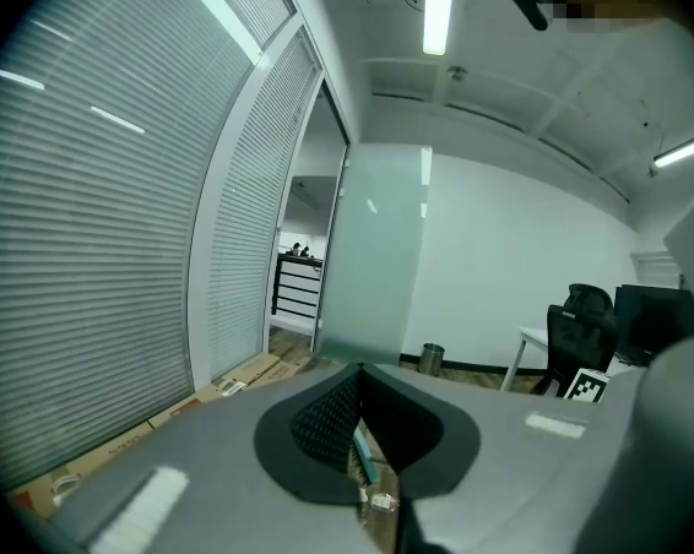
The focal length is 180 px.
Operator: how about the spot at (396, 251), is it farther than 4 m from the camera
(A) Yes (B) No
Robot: B
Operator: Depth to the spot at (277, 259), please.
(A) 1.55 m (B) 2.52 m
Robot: B
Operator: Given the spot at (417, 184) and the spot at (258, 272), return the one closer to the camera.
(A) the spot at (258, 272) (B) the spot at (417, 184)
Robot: A
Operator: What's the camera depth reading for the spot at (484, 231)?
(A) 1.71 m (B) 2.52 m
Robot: A
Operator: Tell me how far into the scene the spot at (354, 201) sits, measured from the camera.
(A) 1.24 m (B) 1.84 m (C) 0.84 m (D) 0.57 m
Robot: B
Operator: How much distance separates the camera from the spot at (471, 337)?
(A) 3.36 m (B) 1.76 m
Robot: B
